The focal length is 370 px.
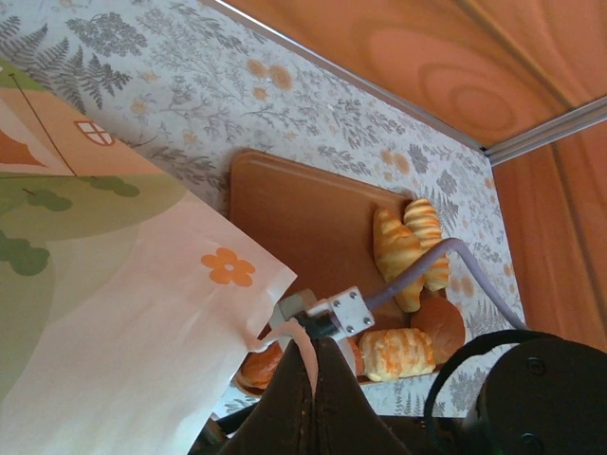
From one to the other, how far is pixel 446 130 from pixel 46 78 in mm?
720

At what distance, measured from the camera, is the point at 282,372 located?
7.2 centimetres

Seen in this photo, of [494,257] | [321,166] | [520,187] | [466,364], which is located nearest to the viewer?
[321,166]

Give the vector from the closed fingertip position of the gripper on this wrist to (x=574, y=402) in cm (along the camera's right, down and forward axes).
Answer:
(8.6, 2.4, 2.4)

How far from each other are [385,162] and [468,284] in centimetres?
27.1

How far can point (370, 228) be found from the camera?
541 millimetres

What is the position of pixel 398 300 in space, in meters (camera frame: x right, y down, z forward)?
(0.134, 0.105, 0.522)

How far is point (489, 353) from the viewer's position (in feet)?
2.12

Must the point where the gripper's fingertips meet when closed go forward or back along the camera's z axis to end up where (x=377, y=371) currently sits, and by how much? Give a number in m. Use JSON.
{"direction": "forward", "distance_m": 0.336}

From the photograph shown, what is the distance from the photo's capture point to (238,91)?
18.48 inches

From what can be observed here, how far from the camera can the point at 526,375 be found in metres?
0.13

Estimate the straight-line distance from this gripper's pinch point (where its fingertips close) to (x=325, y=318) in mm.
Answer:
86

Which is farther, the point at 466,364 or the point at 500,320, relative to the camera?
the point at 500,320

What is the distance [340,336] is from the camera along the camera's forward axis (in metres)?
0.18

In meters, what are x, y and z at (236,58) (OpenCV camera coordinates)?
(-0.088, -0.221, 0.484)

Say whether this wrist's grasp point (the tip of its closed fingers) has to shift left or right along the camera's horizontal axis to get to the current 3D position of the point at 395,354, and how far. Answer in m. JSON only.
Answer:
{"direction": "right", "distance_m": 0.107}

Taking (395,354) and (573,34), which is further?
(573,34)

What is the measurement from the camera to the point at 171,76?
0.41m

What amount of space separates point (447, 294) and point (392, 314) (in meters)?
0.16

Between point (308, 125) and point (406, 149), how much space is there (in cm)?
22.8

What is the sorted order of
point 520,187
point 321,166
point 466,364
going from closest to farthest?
point 321,166, point 466,364, point 520,187

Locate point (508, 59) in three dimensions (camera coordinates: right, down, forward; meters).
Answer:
(0.368, -0.301, 0.658)

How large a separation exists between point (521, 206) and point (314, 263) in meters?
0.65

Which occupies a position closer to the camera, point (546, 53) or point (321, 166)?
point (321, 166)

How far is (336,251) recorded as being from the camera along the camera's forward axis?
48.7 cm

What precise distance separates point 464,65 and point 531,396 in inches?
27.05

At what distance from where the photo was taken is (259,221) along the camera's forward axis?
1.400 feet
